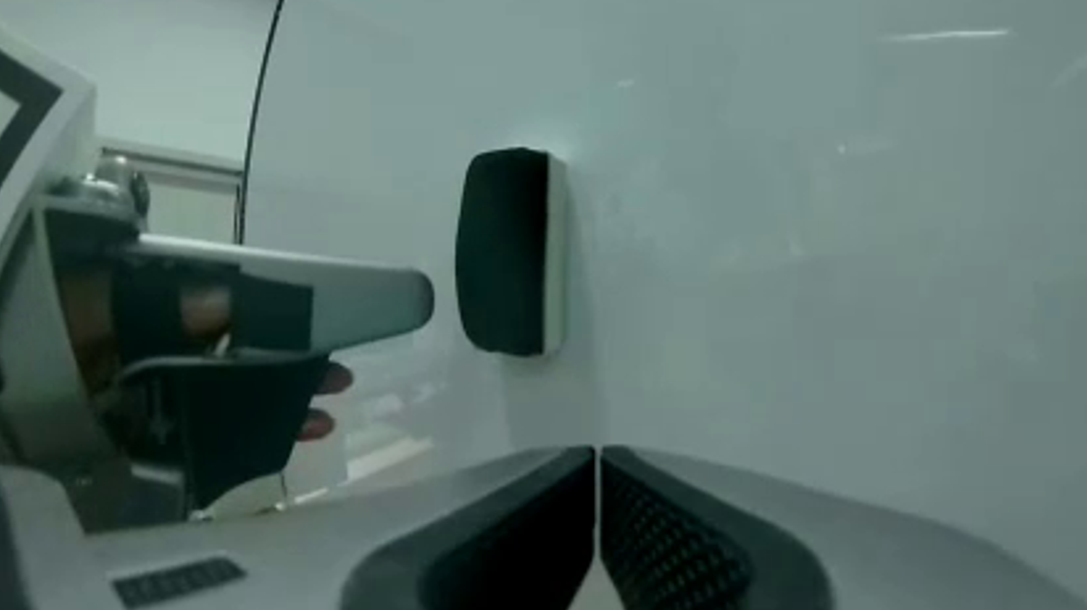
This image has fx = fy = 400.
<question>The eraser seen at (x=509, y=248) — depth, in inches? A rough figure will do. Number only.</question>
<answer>8</answer>
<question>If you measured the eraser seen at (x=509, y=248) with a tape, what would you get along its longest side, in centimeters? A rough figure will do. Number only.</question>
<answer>11</answer>
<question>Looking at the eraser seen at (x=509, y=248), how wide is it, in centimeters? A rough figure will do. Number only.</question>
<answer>6</answer>
